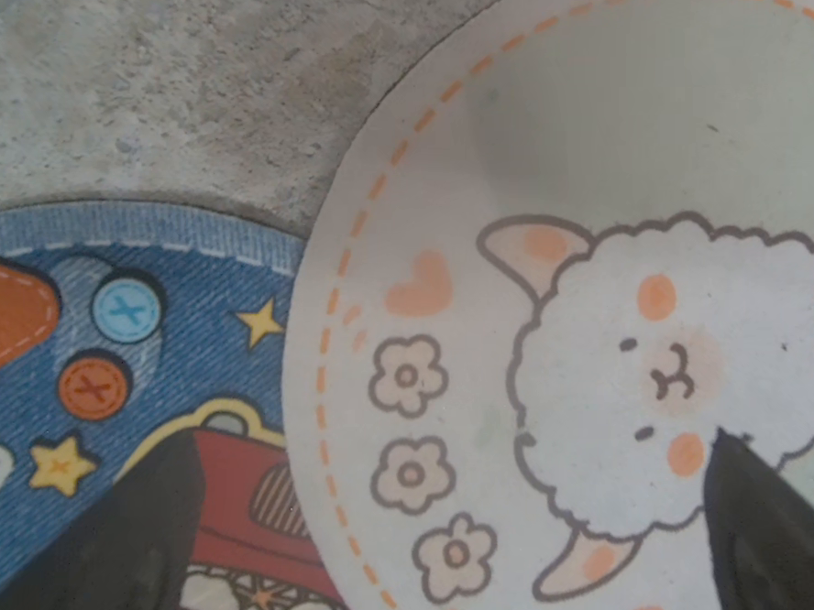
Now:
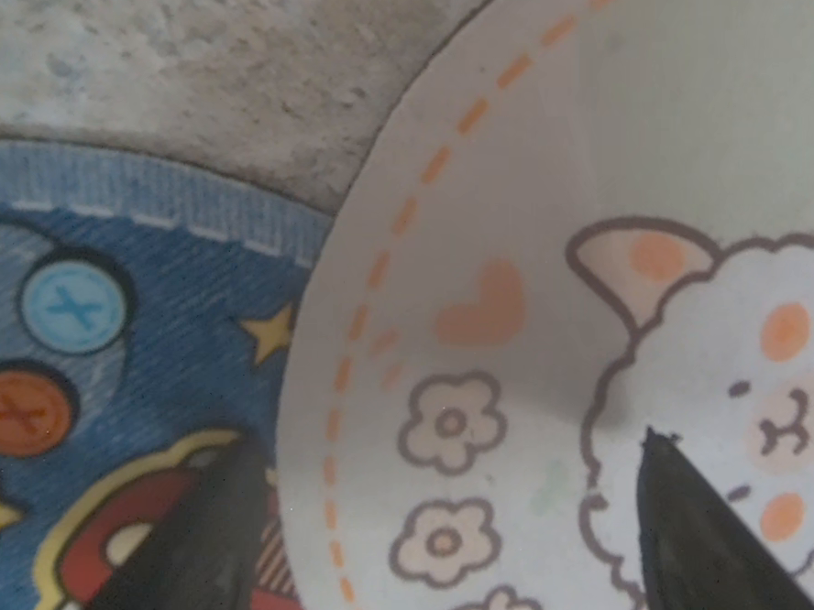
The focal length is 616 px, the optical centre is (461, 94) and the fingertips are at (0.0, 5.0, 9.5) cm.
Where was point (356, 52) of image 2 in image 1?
[312, 120]
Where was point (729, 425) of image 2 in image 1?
[625, 374]
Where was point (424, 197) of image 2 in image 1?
[371, 209]
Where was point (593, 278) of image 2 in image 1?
[499, 262]
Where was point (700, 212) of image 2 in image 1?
[573, 208]
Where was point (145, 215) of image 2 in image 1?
[170, 243]
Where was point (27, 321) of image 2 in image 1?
[96, 321]
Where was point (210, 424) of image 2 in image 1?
[221, 393]
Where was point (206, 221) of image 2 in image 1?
[210, 244]
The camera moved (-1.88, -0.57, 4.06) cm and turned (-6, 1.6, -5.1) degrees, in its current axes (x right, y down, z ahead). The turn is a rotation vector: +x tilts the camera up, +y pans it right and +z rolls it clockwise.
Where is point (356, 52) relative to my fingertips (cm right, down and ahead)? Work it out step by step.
Same point in image 1: (312, 120)
Lens distortion: small
Without the rotation = (312, 120) rotated by (6, -1.6, 5.1) degrees = (294, 41)
Disparity in x = 294 - 356 = -62 px
Pixels from centre = 294 - 461 = -167 px
Depth = (focal length * move right - pixels from centre * move ahead) / disparity = (616 * (-1.88) - (-167) * 4.06) / (-62) = (-1158.08 - (-678.02)) / (-62) = -480.06 / (-62) = 7.7 cm
Right of the camera = (x - centre x) * depth / focal length = (356 - 461) * 7.7 / 616 = -1.3 cm
Down from the camera = (y - centre y) * depth / focal length = (52 - 94) * 7.7 / 616 = -0.5 cm
Offset = (right, down, depth) - fingertips = (-1.3, -0.5, 7.7) - (0.0, 5.0, 9.5) = (-1.3, -5.5, -1.8) cm
Between the fingers? no
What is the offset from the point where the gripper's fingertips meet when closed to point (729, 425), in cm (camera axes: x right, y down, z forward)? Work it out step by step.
Same point in image 1: (625, 374)
Lens distortion: small
Without the rotation = (625, 374) rotated by (6, -1.6, 5.1) degrees = (579, 310)
Disparity in x = 579 - 729 = -150 px
Pixels from centre = 579 - 461 = 118 px
Depth = (focal length * move right - pixels from centre * move ahead) / disparity = (616 * (-1.88) - 118 * 4.06) / (-150) = (-1158.08 - 479.08) / (-150) = -1637.16 / (-150) = 10.9 cm
Right of the camera ≈ 4.8 cm
Down from the camera ≈ 5.5 cm
Offset = (right, down, depth) - fingertips = (4.8, 5.5, 10.9) - (0.0, 5.0, 9.5) = (4.8, 0.5, 1.4) cm
Between the fingers? maybe
